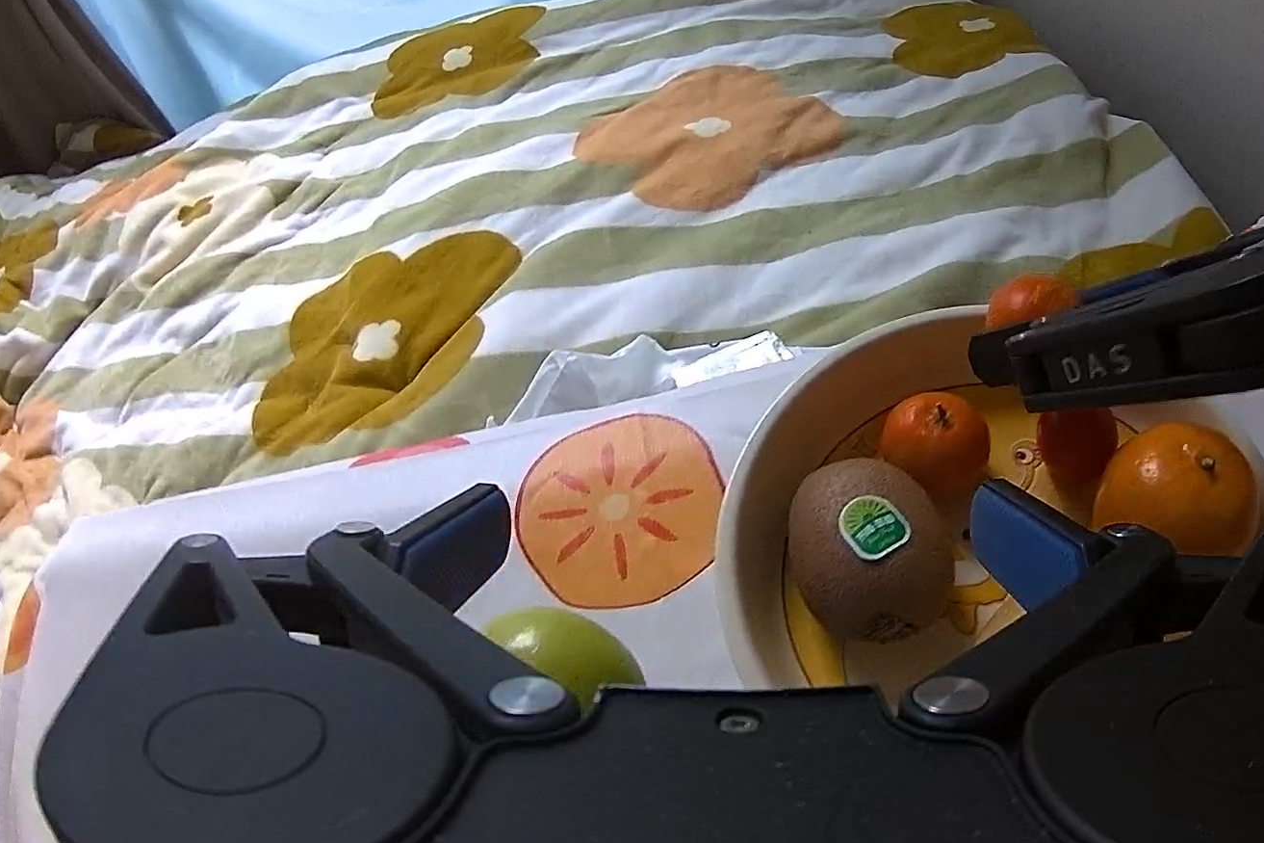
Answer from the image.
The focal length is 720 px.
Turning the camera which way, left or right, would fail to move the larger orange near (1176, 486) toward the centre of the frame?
Left
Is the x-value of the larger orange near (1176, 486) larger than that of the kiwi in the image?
Yes
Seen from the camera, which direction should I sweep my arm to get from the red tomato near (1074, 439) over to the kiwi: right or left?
Left
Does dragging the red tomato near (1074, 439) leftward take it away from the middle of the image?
No
